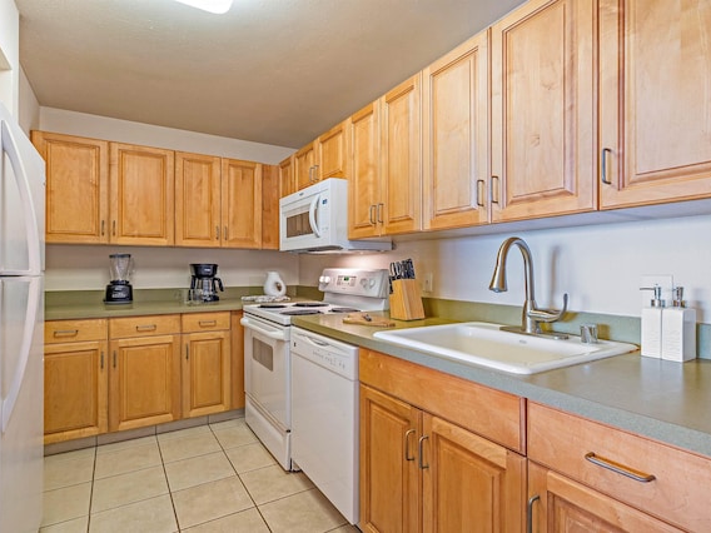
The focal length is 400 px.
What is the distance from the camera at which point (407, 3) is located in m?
1.68

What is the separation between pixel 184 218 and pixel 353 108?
1.50 metres

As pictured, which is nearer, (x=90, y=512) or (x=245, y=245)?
(x=90, y=512)

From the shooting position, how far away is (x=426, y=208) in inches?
67.2

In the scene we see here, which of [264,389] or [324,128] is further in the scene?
[324,128]

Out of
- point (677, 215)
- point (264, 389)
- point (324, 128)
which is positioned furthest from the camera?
point (324, 128)

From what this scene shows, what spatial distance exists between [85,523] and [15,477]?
74cm

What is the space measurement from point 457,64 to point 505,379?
1212mm

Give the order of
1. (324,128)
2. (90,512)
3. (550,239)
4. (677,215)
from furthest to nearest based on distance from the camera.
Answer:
(324,128), (90,512), (550,239), (677,215)

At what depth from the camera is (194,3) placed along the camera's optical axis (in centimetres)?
166

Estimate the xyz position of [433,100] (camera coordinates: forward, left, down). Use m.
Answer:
(1.67, -0.33, -0.70)

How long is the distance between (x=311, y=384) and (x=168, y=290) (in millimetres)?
1914

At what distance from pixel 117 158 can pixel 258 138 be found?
3.69ft

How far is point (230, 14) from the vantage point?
70.7 inches

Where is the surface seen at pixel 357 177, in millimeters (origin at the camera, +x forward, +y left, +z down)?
(2200, -13, -493)

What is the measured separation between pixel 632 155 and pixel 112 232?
2993 millimetres

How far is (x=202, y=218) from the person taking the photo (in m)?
3.12

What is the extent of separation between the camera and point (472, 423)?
1.08 meters

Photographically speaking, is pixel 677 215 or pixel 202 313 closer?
pixel 677 215

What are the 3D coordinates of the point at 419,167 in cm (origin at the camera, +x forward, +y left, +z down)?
(173, -28, -43)

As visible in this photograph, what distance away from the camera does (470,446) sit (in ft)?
3.57

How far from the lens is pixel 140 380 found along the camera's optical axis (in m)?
2.67

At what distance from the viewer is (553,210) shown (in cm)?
122
